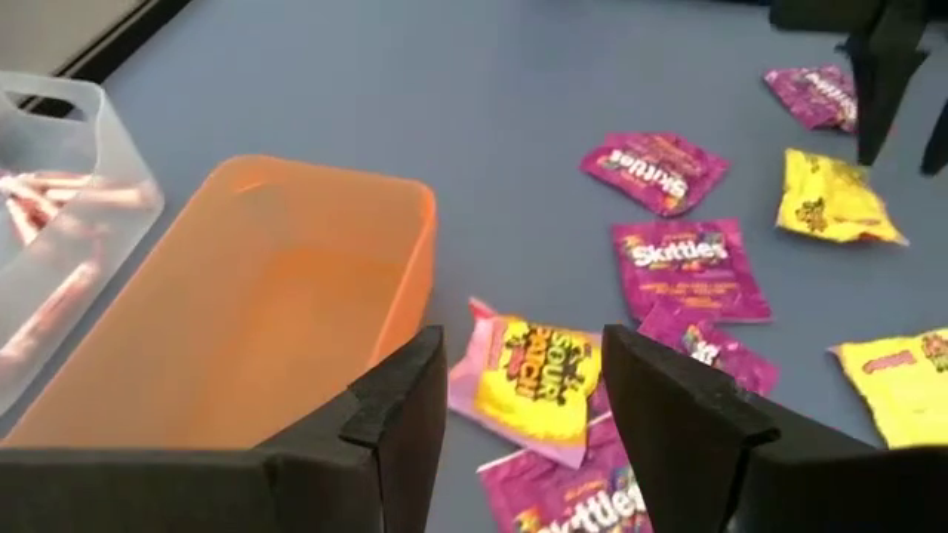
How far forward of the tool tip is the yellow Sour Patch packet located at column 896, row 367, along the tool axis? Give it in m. approx. 0.118 m
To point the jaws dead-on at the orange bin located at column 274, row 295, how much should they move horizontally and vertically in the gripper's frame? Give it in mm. 133 mm to the left, 57 mm down
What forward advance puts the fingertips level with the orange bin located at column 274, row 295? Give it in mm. approx. 169 mm
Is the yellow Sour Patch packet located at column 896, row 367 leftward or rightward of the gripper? right
